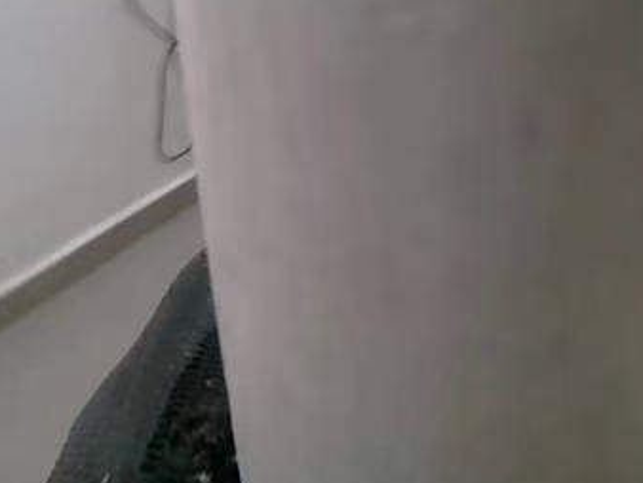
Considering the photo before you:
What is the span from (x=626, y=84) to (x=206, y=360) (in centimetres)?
4.2

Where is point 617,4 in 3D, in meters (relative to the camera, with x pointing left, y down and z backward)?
(-0.017, -0.014, -0.042)

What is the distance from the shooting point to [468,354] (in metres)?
0.057

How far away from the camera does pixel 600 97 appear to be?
0.045 m

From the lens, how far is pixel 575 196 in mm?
49

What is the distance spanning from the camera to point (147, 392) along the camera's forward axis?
6.6 cm

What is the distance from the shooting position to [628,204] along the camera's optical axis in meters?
0.049

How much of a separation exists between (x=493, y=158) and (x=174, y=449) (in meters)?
0.034

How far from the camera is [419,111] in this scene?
48 mm

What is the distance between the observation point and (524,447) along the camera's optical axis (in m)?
0.061

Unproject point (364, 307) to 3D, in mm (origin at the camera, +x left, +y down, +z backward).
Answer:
(-3, 5, -57)

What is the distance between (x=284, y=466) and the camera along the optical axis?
0.062 metres

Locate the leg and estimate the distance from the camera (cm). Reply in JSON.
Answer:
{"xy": [491, 141], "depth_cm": 4.8}
